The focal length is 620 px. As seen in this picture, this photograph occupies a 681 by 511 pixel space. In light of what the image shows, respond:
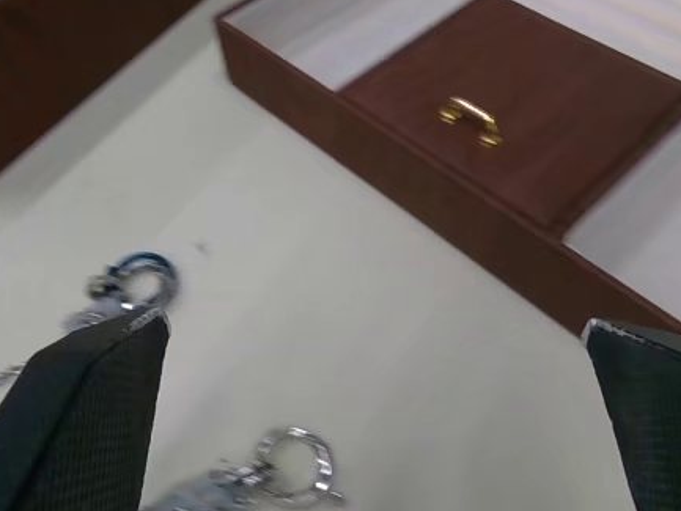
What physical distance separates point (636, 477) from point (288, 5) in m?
0.21

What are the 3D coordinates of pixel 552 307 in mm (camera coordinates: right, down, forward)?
(61, 15, 176)

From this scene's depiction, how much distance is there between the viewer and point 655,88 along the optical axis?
0.20 meters

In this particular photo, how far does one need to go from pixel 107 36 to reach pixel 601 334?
0.726 feet

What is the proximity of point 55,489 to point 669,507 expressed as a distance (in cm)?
7.4

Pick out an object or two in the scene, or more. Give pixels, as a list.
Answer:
- silver ring-ended charm (242, 488)

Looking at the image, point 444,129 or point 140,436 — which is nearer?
point 140,436

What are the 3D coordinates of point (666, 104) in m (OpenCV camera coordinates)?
(0.100, -0.046, 0.191)

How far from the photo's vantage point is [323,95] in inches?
7.99

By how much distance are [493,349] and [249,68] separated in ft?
0.44

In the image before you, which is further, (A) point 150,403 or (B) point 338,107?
(B) point 338,107

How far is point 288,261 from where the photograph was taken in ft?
0.65

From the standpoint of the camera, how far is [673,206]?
201 millimetres

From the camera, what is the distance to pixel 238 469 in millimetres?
158

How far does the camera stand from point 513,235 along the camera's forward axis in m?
0.17

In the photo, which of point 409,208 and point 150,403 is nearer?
point 150,403

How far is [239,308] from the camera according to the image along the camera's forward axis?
0.19 meters

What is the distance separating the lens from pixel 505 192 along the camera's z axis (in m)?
0.17
